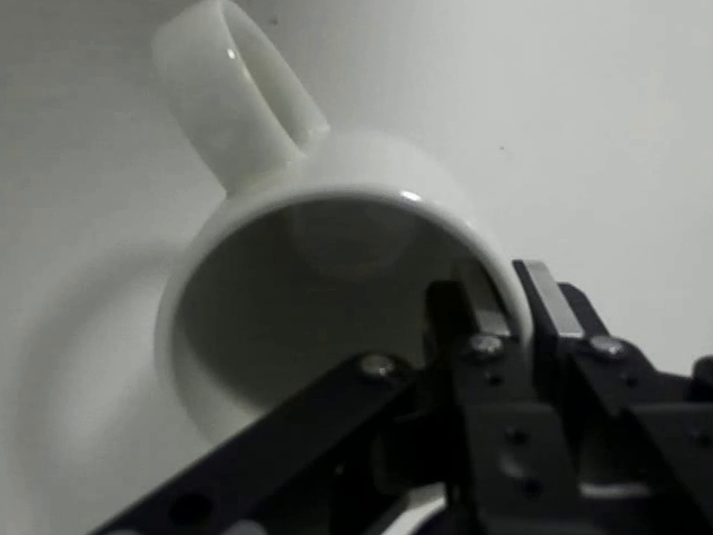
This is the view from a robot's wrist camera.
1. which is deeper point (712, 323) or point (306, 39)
Point (712, 323).
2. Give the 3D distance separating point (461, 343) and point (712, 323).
447 millimeters.
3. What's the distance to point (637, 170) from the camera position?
422 millimeters.
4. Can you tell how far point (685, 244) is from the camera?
476 millimeters.
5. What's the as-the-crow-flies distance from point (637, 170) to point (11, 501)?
329 millimeters.
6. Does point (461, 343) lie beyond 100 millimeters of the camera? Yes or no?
Yes.
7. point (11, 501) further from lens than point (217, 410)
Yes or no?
Yes.
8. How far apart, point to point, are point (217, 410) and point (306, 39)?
139 millimeters.
